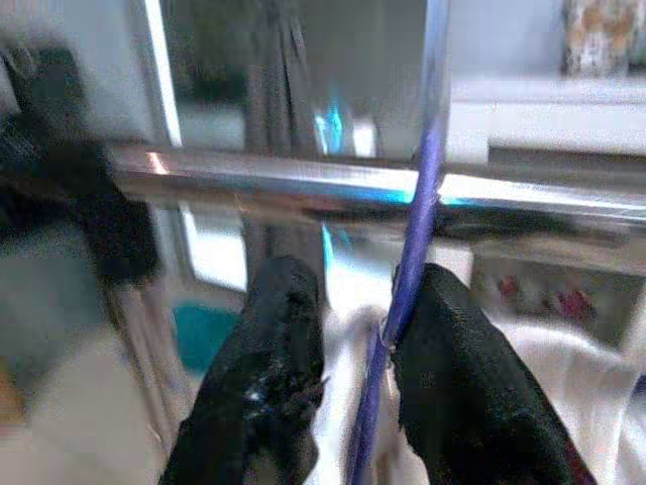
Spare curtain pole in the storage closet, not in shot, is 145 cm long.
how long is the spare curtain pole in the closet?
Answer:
The spare curtain pole is 145 cm long.
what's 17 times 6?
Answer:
17 times 6 is 102.
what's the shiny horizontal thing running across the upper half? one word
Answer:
Rail
distance camera the surface at x=539, y=215
(Unit: centimetres)
Answer:
Depth: 10.4 cm.
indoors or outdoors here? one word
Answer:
Indoors
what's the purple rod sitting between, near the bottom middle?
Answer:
It's between the two black gripper fingers.
